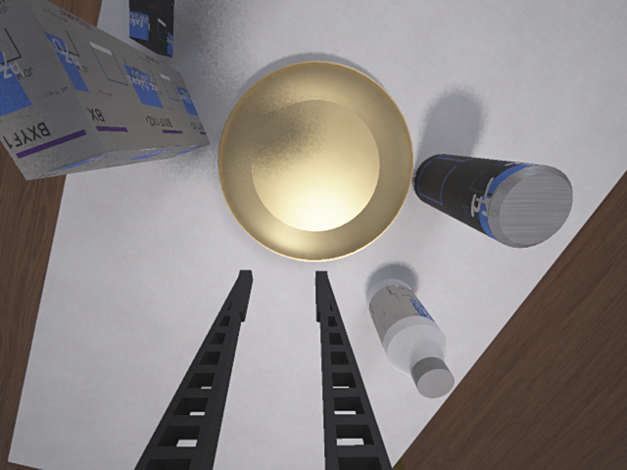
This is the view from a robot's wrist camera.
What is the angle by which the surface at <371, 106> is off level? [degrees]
30 degrees.
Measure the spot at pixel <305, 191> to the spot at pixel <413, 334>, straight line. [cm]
16.9 centimeters.
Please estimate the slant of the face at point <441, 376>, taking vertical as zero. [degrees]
90 degrees.
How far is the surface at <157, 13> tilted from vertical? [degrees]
0 degrees.
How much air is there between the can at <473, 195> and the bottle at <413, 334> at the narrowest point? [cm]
9.4 centimeters.
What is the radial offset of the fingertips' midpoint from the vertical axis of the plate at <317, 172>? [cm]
4.2 centimeters.
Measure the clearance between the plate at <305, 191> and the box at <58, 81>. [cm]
1.4 centimeters.
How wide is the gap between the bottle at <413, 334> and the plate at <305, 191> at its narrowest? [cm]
5.9 centimeters.
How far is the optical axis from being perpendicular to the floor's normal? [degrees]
71 degrees.
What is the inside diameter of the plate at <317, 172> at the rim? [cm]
18.2 centimeters.
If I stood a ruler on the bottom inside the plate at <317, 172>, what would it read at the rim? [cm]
1.8 centimeters.
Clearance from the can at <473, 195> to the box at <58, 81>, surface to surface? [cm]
20.7 centimeters.
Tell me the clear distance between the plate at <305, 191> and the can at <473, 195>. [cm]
1.0 centimeters.
